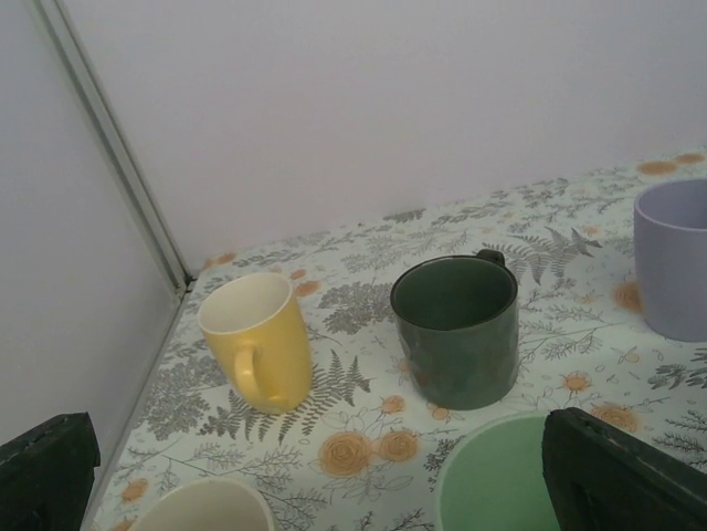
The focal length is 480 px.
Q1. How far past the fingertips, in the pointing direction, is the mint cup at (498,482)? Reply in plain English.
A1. Depth-wise, along the approach, the mint cup at (498,482) lies in front of the fingers by 8.0 centimeters.

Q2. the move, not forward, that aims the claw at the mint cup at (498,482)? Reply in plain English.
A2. For a straight-on approach to the mint cup at (498,482), shift the end effector 8.3 centimeters to the right and 10.6 centimeters down.

